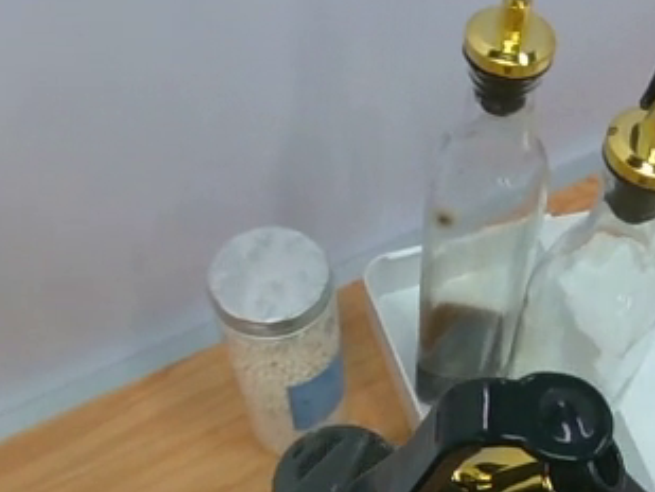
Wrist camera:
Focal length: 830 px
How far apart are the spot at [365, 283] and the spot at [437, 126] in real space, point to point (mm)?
114 millimetres
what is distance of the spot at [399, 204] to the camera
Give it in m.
0.588 metres
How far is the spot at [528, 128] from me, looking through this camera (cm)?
34.6 centimetres
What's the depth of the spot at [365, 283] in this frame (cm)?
52.3 centimetres
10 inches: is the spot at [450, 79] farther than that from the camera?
Yes
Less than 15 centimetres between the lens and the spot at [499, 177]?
No
